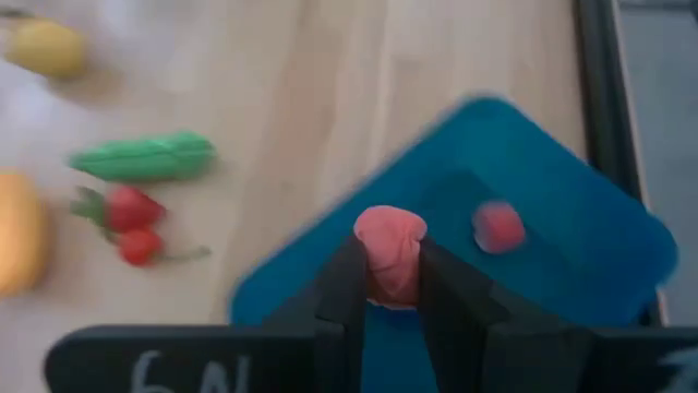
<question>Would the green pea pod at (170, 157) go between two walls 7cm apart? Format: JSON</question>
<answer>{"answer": true}</answer>
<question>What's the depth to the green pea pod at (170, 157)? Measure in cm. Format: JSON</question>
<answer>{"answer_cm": 24.2}</answer>
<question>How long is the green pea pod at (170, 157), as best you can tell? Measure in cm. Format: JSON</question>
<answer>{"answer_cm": 9.1}</answer>
